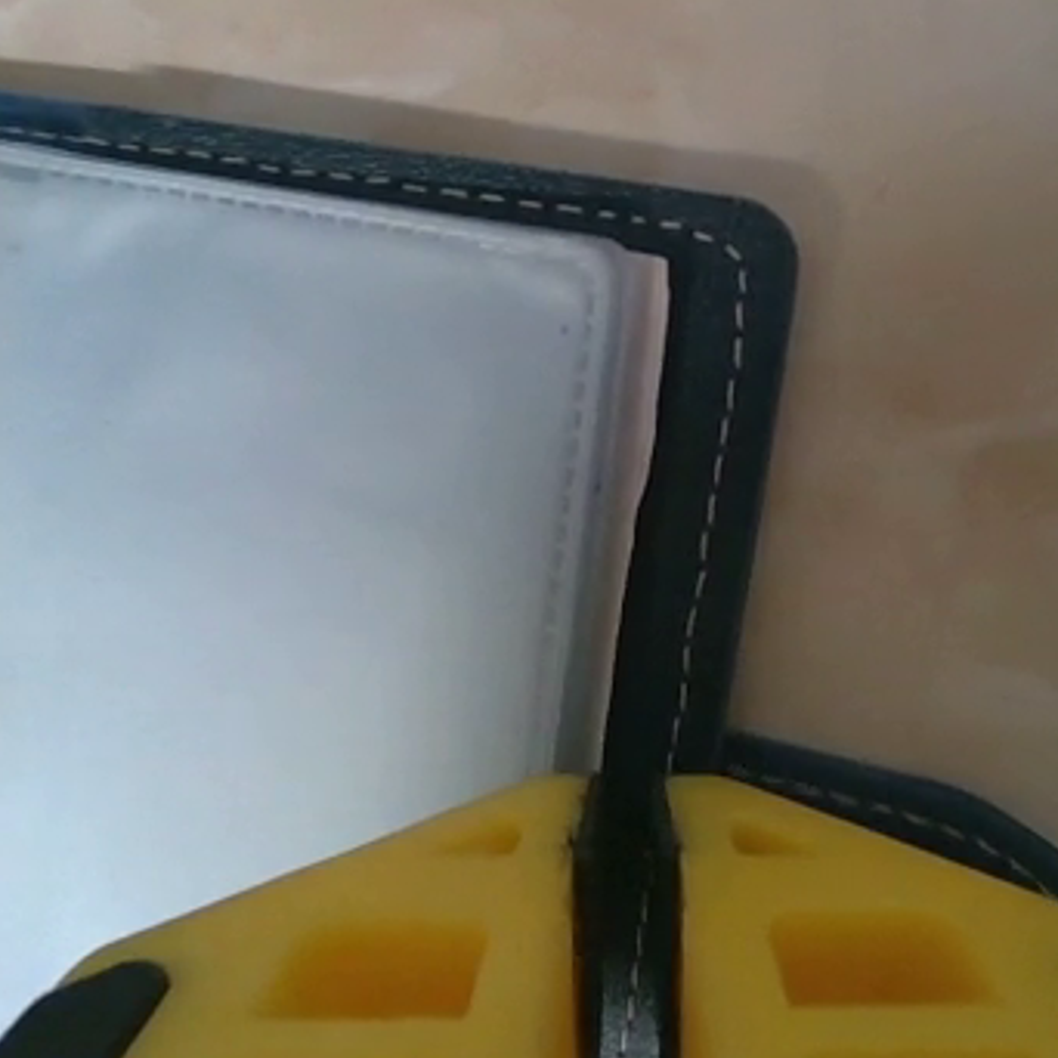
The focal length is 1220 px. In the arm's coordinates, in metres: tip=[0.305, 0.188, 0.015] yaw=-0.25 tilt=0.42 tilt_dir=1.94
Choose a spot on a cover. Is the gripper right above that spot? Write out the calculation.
Cover: at (716, 425)
Where the gripper would land: (632, 831)
Offset right in the image ≈ 0.005 m
Offset up in the image ≈ 0.031 m
Image right, in the arm's axes = (cos(yaw), sin(yaw)) = (cos(-0.25), sin(-0.25)) = (0.969, -0.247)
Image up, in the arm's axes = (-sin(yaw), cos(yaw)) = (0.247, 0.969)
Move = offset right · image right + offset up · image up = 0.005 · (0.969, -0.247) + 0.031 · (0.247, 0.969) = (0.013, 0.029) m
New position = tip + move = (0.305, 0.188) + (0.013, 0.029) = (0.318, 0.217) m
Distance to move = √(0.013² + 0.029²) = 0.032 m
Lined up (within 0.02 m)? 0.032 ≥ 0.02, so no
